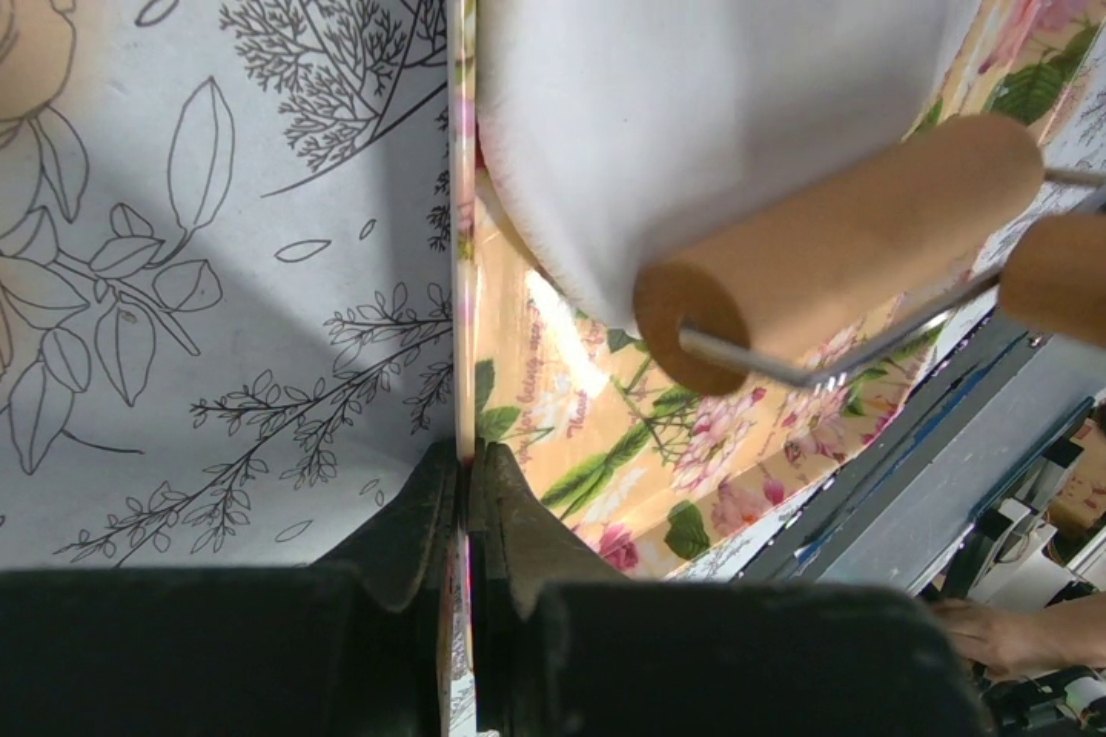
How wide does the wooden rolling pin at 862,238 measure? Round it.
about 0.03 m
Give me the range from the camera to the wooden rolling pin at 862,238. Round it.
about 0.13 m
Depth estimate for the wooden handle at 1062,295, please. Round it.
about 0.13 m
